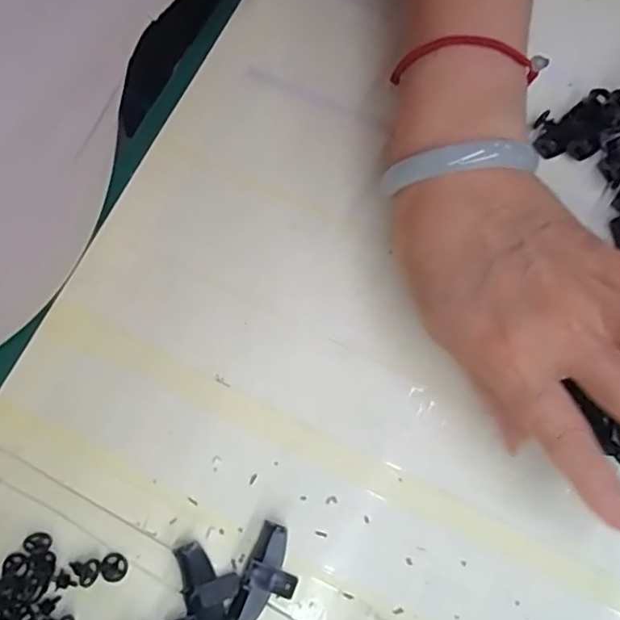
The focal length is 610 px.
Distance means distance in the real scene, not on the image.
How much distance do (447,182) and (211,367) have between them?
12.7 centimetres

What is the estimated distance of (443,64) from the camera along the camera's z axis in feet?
0.75

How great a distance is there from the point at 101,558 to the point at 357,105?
9.21 inches

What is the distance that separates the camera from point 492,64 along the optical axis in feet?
0.76

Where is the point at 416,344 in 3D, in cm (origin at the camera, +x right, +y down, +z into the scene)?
(4.8, 1.5, 27.6)

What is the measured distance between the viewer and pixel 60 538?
24.9 centimetres

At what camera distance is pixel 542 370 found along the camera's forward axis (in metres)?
0.22

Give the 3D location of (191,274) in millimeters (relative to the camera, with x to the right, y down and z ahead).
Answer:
(-54, -16, 274)

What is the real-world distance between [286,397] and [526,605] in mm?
130

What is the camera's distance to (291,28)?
1.004ft

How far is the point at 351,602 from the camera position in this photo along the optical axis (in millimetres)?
251

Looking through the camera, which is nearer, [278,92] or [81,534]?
[81,534]

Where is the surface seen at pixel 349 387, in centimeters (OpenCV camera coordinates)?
(1.7, 3.4, 26.9)

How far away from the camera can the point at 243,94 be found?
0.967 ft

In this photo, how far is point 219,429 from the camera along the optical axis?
0.26m

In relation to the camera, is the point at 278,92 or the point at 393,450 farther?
the point at 278,92

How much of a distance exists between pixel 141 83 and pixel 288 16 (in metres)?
0.08

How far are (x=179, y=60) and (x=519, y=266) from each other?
194 mm

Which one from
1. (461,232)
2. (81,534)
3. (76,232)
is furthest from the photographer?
(76,232)

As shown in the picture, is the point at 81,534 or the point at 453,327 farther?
the point at 81,534

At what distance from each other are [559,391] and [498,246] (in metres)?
0.06

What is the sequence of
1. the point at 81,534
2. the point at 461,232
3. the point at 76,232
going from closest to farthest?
the point at 461,232
the point at 81,534
the point at 76,232

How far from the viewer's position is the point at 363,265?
0.923 feet
